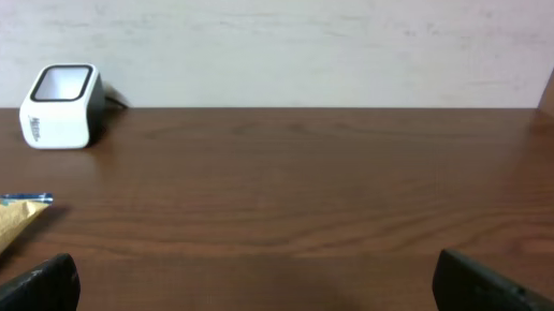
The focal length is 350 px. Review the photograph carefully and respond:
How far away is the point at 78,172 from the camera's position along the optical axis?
40.5 cm

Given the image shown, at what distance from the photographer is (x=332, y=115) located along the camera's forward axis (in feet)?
1.895

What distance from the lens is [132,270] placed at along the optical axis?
0.285 meters

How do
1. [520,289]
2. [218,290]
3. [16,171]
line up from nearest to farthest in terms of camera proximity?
[520,289]
[218,290]
[16,171]

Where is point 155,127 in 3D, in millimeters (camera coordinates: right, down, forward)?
(-184, -43, 514)

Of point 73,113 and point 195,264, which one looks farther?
point 73,113

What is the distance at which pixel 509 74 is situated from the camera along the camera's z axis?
60.9 centimetres

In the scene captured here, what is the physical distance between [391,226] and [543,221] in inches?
6.19

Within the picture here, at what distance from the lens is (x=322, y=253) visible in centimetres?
31.4

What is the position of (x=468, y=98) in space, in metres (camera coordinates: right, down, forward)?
(0.328, -0.099, 0.622)

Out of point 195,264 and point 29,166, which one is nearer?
point 195,264

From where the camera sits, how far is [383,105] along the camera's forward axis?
0.614 metres

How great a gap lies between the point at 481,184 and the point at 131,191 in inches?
15.84

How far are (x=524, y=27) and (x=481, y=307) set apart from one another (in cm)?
64.8

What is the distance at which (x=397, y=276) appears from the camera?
0.296 metres

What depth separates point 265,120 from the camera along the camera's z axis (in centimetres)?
55.0

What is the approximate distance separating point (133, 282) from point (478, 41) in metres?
0.604

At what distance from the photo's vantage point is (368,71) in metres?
0.583

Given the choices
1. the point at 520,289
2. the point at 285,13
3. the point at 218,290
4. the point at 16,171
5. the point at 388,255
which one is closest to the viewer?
the point at 520,289

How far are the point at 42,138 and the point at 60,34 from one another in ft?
0.595

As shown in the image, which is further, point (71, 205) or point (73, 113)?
point (73, 113)

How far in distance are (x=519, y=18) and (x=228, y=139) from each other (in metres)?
0.489

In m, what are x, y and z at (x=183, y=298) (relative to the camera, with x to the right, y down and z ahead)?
(-0.073, 0.112, 0.265)
